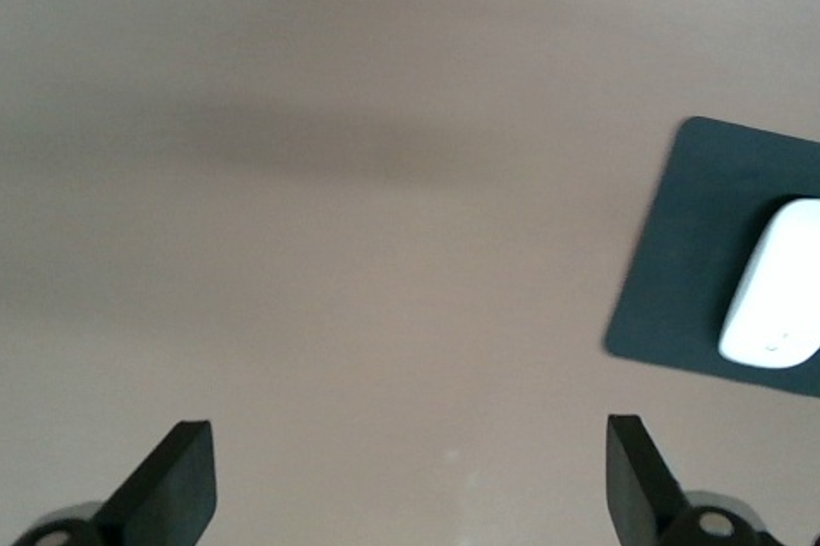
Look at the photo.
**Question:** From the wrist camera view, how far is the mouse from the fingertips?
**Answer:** 28.6 centimeters

